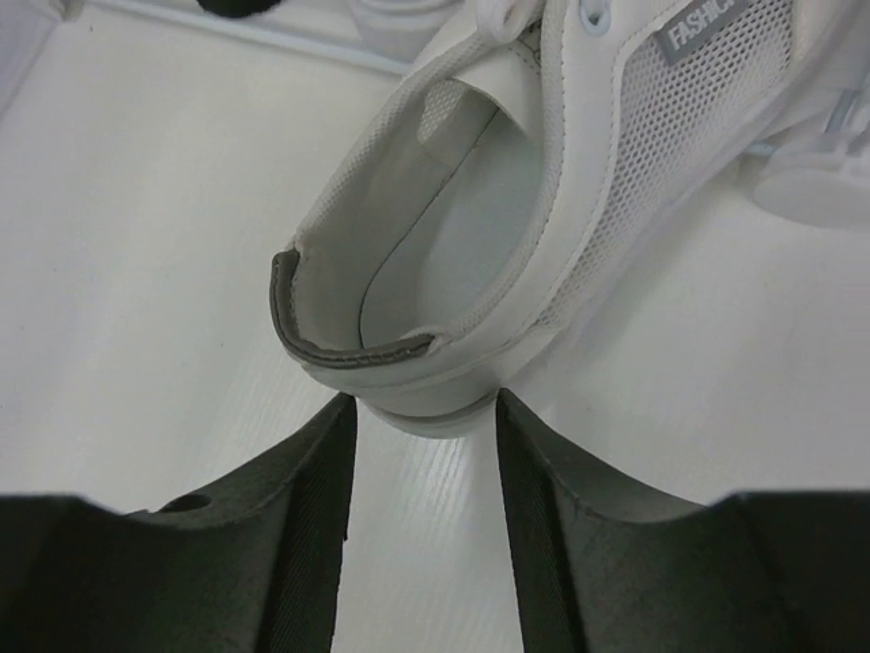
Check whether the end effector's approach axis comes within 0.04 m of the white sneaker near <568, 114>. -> No.
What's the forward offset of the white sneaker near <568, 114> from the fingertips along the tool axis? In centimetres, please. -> 2.5 cm.
